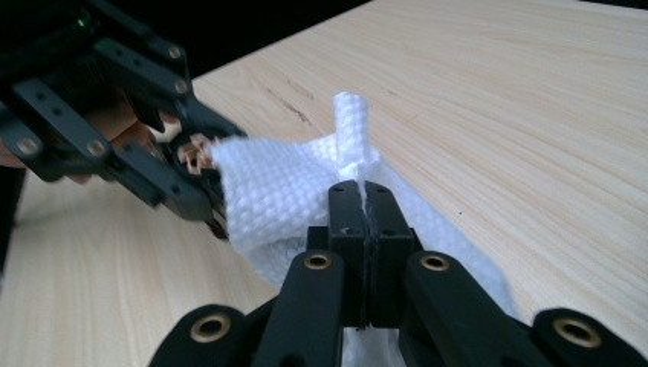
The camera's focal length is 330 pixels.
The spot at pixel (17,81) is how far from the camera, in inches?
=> 5 in
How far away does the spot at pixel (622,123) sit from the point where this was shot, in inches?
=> 9 in
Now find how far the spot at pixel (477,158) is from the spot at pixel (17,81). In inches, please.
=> 10 in
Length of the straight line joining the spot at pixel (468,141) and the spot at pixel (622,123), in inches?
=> 4 in
